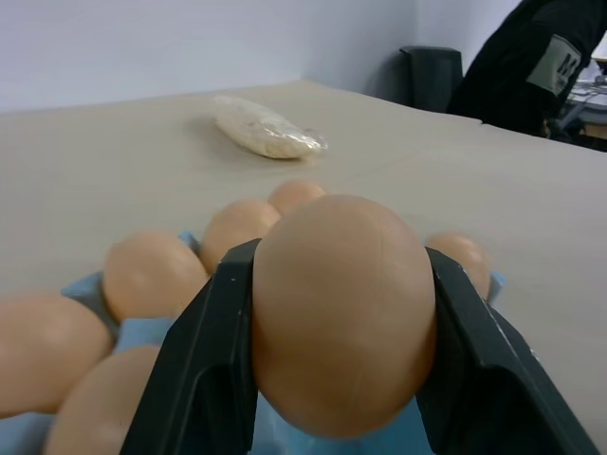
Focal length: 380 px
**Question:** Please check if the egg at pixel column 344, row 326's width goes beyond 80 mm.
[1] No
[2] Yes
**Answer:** 1

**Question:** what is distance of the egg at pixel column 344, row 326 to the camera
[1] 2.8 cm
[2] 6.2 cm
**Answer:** 2

